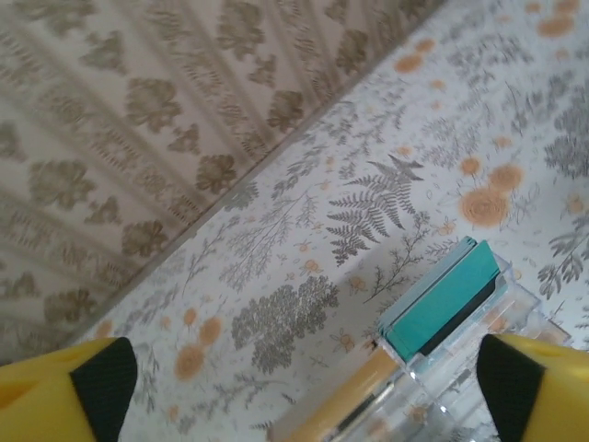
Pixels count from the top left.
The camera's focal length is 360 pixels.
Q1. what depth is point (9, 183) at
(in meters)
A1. Around 0.382 meters.

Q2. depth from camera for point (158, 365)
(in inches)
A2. Roughly 16.8 inches from the viewpoint.

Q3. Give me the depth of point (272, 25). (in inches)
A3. About 18.0 inches.

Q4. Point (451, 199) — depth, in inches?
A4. 15.3 inches, roughly.

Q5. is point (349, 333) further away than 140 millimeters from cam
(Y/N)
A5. Y.

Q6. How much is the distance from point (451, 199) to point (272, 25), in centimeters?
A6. That's roughly 31.0 centimeters.

